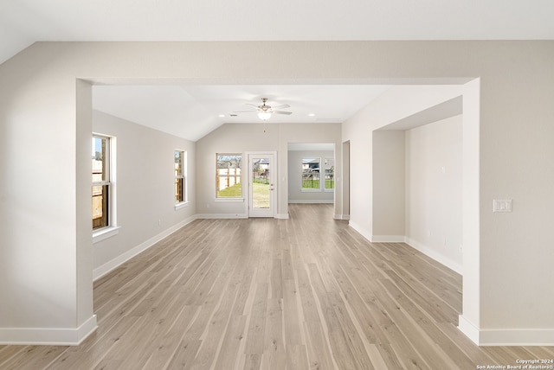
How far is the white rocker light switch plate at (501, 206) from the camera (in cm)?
246.3
